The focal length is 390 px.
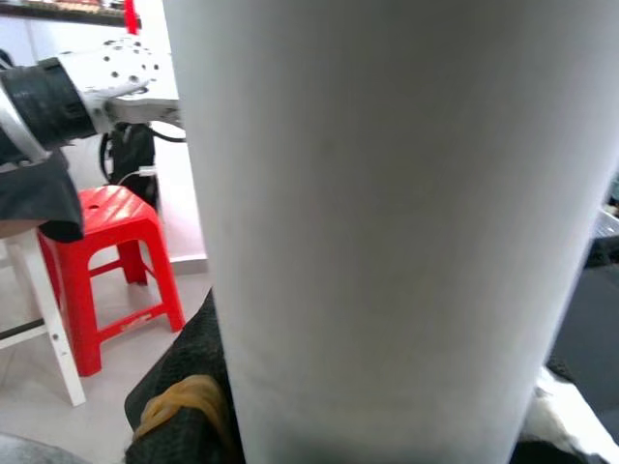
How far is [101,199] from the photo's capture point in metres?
1.058

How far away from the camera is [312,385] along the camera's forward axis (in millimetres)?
60

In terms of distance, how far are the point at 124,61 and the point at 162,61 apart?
25 millimetres

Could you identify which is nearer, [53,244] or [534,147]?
[534,147]

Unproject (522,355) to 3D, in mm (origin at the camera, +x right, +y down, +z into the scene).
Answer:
(33, 20, 61)

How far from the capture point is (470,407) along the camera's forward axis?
62mm

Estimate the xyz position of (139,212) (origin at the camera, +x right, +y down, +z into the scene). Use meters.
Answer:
(-0.452, -0.042, 1.031)

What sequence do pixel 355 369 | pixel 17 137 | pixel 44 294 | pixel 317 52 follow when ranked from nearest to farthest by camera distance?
pixel 317 52, pixel 355 369, pixel 17 137, pixel 44 294

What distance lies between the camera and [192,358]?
7.4 cm

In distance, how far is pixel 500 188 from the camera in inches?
1.82

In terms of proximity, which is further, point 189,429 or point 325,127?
point 189,429

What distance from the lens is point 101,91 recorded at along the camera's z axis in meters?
0.264

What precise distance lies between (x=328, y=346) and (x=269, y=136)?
3.4 centimetres

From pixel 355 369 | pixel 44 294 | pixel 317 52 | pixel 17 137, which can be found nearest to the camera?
pixel 317 52

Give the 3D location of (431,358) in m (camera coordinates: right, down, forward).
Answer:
(0.019, 0.020, 0.061)

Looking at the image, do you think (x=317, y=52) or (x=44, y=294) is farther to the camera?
(x=44, y=294)

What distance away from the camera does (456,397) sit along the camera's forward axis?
0.198ft

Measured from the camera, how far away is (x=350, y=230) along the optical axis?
0.053 metres

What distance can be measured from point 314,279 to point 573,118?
0.125 feet

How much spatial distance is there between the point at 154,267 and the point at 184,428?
43.26 inches

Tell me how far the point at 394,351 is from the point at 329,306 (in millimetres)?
13

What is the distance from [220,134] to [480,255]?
0.120ft

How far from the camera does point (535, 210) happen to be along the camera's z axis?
4.8 cm
